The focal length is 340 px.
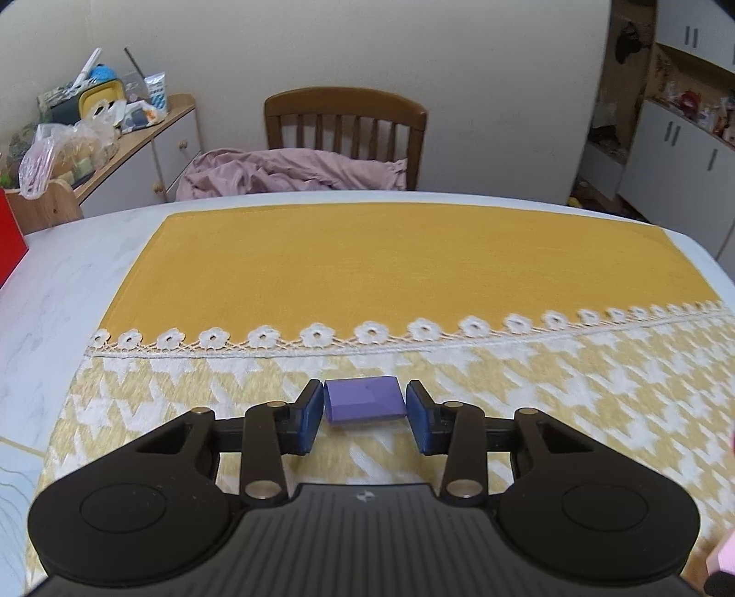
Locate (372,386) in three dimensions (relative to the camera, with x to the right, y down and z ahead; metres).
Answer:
(0.004, 0.036, 0.152)

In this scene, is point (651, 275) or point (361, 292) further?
point (651, 275)

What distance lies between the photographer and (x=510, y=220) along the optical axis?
1.090ft

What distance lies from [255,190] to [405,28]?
1.994 ft

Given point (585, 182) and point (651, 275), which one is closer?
point (651, 275)

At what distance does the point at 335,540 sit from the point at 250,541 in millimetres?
14

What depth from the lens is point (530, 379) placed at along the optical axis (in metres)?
0.20

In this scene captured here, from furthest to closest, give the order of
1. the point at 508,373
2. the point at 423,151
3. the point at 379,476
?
the point at 423,151 → the point at 508,373 → the point at 379,476

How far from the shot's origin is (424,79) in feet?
2.67

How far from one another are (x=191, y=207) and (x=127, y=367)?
218mm

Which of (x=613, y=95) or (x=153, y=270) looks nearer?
(x=153, y=270)

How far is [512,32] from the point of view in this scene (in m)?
0.70

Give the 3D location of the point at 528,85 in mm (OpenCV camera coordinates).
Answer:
(513, -691, 821)

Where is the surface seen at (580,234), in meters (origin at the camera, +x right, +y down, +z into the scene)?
(0.244, -0.081, 0.328)

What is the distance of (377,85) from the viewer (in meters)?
0.82

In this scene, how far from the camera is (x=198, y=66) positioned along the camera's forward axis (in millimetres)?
696

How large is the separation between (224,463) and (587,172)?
3.11 metres

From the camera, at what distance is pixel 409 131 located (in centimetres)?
73.7

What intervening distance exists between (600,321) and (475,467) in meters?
0.24

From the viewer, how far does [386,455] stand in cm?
16.5

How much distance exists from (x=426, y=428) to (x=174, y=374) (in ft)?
0.55

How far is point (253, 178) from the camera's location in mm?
701

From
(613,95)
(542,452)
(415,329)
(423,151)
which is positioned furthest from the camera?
(613,95)
